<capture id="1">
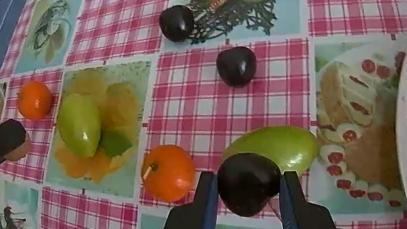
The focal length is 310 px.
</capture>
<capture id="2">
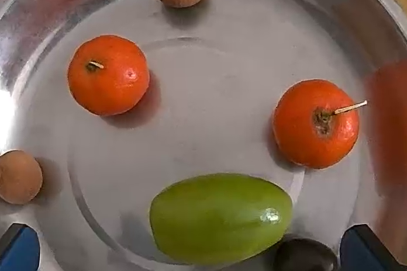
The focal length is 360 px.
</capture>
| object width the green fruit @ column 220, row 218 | 0.04 m |
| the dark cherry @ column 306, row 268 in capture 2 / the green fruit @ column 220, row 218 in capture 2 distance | 0.04 m |
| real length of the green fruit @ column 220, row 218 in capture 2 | 0.06 m |
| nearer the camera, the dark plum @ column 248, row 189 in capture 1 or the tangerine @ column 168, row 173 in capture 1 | the dark plum |
